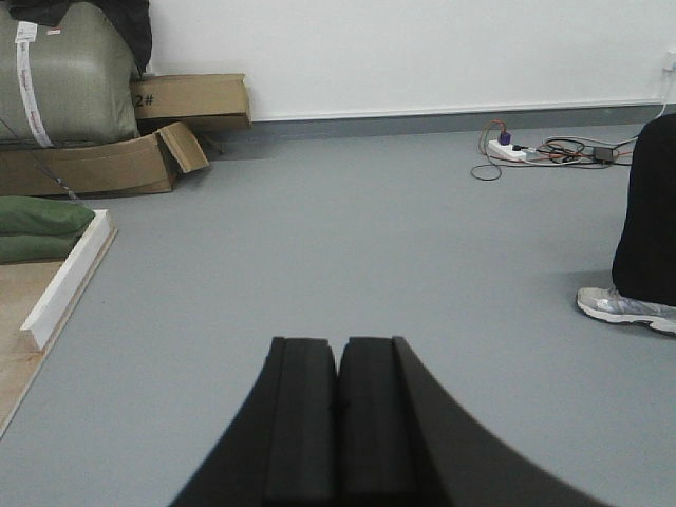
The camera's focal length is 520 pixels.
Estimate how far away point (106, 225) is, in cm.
189.2
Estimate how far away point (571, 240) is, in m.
1.85
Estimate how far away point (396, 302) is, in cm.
157.2
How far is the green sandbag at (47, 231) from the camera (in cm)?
173.9
